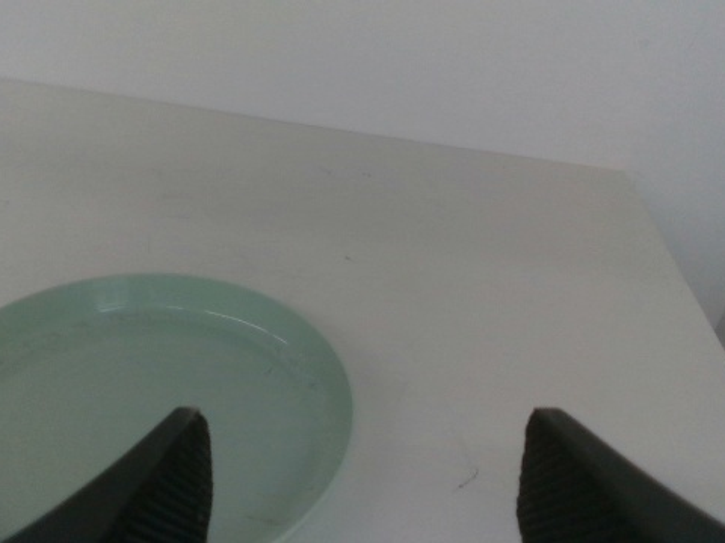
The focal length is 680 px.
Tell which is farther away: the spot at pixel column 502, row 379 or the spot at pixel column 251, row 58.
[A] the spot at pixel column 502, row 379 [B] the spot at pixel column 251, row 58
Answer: B
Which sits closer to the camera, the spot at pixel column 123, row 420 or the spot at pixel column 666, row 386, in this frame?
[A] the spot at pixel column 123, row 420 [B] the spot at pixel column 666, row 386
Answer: A
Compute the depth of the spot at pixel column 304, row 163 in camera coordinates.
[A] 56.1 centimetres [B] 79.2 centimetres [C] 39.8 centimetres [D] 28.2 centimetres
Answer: A
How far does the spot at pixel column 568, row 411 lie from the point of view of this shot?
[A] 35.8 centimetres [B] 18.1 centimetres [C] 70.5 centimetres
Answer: A
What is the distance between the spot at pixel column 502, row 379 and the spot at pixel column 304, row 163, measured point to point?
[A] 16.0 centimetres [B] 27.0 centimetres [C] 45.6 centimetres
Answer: B
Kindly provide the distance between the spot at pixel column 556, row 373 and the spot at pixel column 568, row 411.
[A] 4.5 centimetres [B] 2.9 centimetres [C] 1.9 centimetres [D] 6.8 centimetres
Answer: B
